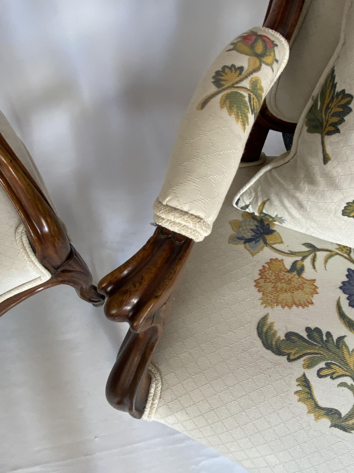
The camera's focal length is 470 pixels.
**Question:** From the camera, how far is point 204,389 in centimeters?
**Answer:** Depth: 54.6 cm.

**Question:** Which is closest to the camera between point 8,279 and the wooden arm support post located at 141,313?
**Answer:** The wooden arm support post located at 141,313 is closer.

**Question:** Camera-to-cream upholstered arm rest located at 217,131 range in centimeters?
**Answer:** 49.9 cm from the camera.

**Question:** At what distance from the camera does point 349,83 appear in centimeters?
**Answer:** Looks like 55.2 cm.

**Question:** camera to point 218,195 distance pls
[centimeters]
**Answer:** Approximately 47.8 cm.

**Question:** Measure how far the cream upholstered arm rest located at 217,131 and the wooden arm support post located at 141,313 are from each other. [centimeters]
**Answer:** 20.8 cm

